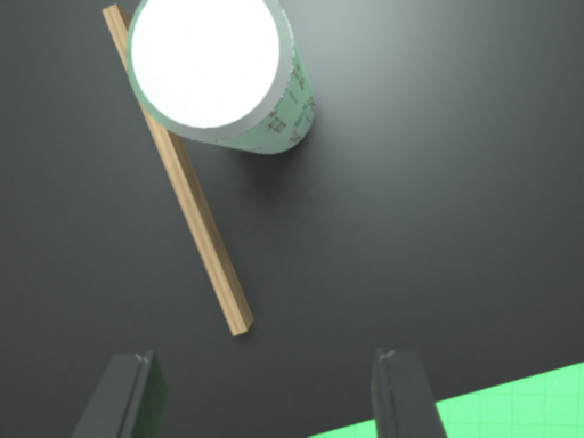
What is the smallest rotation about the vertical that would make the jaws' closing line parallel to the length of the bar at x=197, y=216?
70 deg
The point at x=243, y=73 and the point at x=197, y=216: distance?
13.4cm
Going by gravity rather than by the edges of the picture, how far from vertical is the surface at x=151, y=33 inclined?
90 deg
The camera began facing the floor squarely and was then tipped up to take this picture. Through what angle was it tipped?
8 deg
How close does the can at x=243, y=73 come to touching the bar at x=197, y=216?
2.8cm
